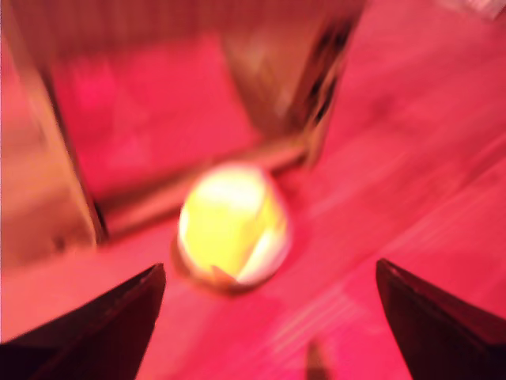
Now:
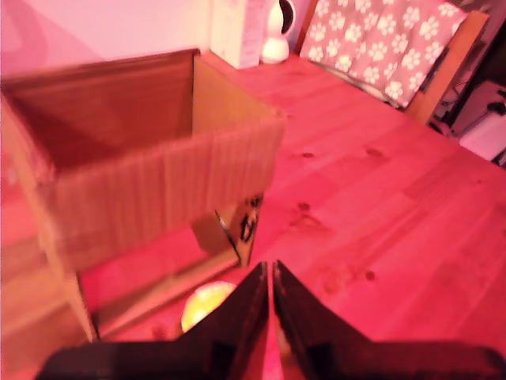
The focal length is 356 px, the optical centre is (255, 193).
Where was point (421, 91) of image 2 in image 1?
out of view
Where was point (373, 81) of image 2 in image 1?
out of view
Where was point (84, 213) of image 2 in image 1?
out of view
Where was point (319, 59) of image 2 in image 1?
out of view
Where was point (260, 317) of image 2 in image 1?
on the gripper
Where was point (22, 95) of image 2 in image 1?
out of view
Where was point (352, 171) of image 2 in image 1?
[450, 63]
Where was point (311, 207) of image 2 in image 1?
[399, 100]
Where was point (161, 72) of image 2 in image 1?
out of view
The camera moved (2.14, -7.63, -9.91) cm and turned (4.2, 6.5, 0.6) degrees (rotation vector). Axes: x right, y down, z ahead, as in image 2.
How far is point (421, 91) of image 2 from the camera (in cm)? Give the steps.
Match in image 1: out of view, so can't triangulate
Depth ~ 66.2 cm
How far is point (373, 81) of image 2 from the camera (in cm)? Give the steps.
Match in image 1: out of view, so can't triangulate
Depth ~ 69.7 cm
